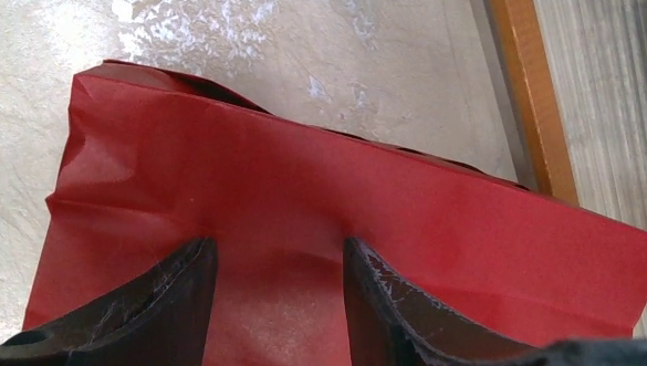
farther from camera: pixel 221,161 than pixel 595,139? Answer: No
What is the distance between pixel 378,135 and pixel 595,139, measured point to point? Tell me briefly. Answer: About 13.9 cm, straight-line.
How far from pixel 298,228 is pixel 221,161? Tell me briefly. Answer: Around 3.3 cm.
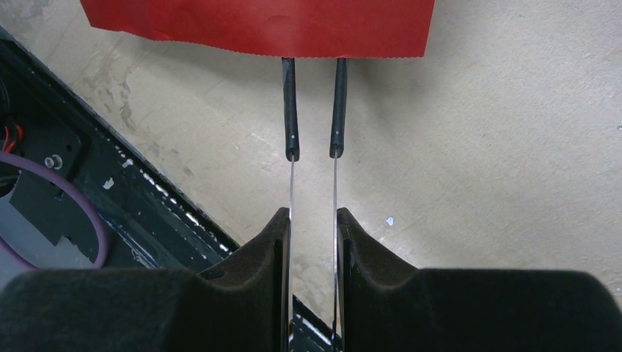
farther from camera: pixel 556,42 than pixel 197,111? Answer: No
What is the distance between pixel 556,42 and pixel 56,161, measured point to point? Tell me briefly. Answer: About 38.0 cm, straight-line.
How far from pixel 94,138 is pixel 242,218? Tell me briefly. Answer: Around 15.1 cm.
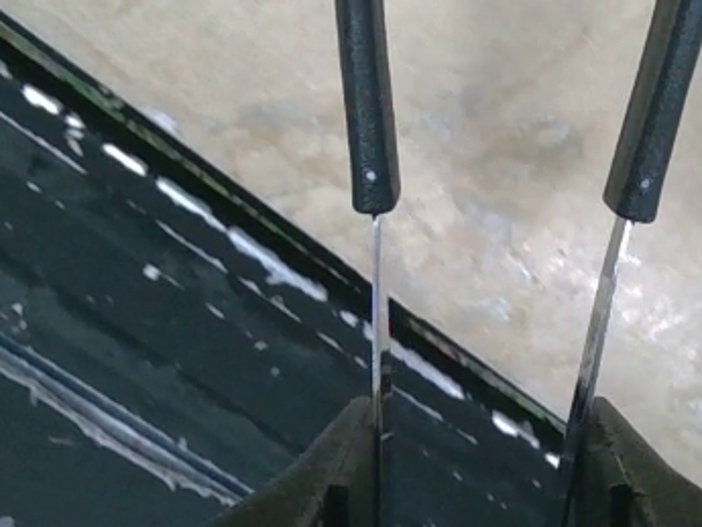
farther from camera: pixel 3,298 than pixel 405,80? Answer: Yes
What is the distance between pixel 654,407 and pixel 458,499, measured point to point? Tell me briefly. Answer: About 5.5 cm, straight-line.
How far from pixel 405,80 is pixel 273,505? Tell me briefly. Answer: Around 11.1 cm.
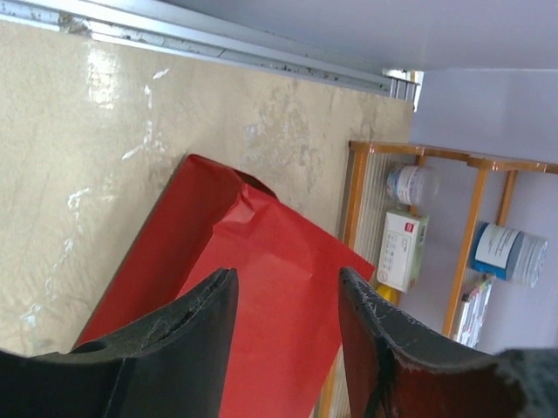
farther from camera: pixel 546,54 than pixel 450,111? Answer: No
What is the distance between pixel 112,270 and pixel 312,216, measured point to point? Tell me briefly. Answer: About 23.6 cm, straight-line.
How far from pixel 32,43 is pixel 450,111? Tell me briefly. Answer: Around 52.6 cm.
